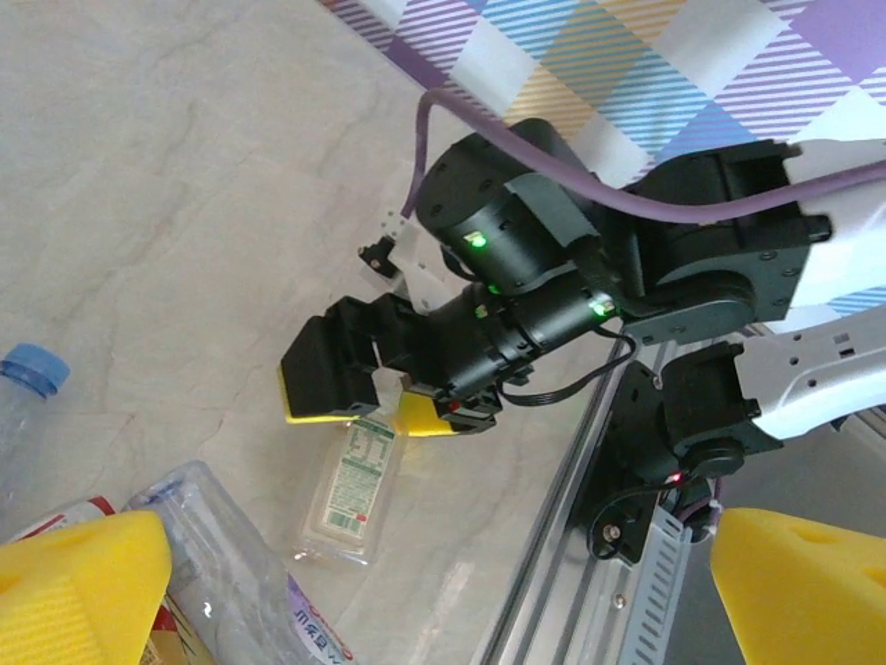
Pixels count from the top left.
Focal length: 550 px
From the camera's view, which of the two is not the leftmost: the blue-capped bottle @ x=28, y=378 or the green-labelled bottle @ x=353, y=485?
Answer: the green-labelled bottle
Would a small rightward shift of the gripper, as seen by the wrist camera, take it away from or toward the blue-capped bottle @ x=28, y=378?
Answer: away from
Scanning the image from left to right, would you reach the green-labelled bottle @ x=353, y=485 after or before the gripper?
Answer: before
